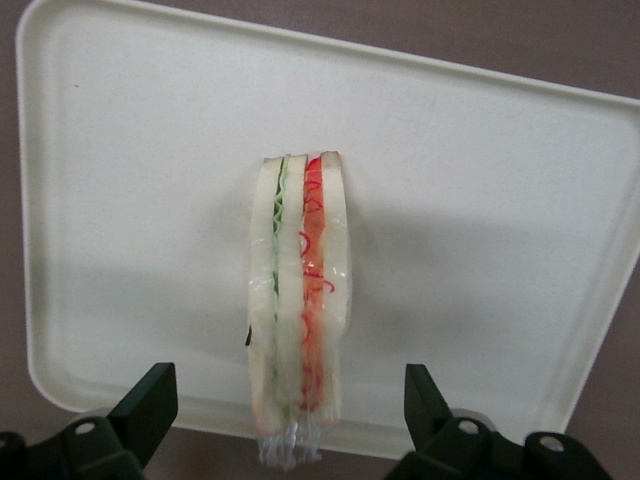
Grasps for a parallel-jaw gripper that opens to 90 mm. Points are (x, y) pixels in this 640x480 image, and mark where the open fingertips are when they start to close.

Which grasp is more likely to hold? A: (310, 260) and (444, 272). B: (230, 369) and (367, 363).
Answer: B

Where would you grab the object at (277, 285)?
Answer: [[234, 301], [366, 305]]

